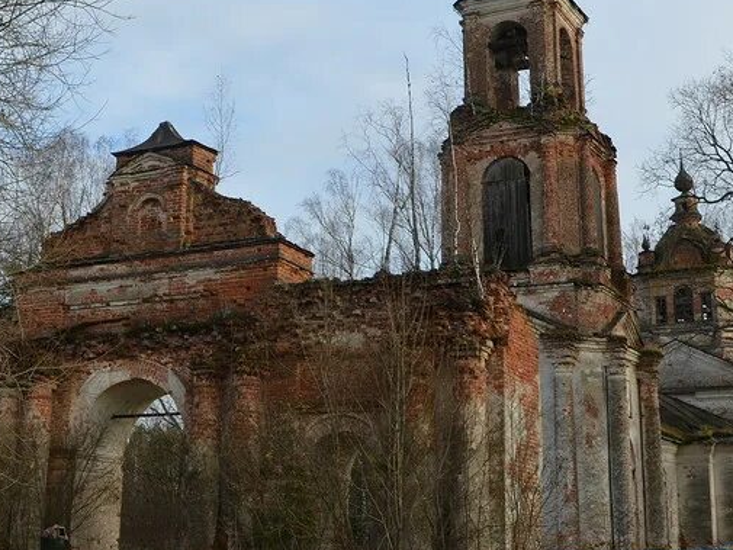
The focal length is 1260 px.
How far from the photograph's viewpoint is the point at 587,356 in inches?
1087

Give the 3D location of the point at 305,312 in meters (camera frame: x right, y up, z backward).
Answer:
(-0.85, -0.52, -17.49)

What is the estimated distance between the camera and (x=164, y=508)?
36.3 m

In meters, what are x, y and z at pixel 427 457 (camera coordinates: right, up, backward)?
(0.75, -2.28, -15.96)

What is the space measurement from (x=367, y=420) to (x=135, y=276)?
4.73 meters

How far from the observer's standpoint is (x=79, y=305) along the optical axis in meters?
19.3

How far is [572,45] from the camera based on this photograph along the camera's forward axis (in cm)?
3168

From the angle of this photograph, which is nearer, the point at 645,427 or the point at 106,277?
the point at 106,277

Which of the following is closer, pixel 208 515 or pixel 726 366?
pixel 208 515

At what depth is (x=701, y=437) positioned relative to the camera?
37667 millimetres

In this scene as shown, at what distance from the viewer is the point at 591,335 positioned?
27593 mm

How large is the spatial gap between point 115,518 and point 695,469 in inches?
925

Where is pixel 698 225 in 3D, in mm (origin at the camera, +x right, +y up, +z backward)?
(12106, 1826, -46934)

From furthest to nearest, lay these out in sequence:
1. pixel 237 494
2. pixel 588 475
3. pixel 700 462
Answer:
pixel 700 462 > pixel 588 475 > pixel 237 494

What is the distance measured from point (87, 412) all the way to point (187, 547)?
2718 mm

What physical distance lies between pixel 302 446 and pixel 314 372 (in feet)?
3.63

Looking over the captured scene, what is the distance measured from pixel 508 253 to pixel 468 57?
16.7ft

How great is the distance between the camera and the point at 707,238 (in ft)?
151

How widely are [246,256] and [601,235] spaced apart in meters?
13.6

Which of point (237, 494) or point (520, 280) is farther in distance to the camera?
point (520, 280)

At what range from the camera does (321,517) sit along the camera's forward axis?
16.2 meters

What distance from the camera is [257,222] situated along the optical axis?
18.6 meters

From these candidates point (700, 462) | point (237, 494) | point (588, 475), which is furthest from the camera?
point (700, 462)
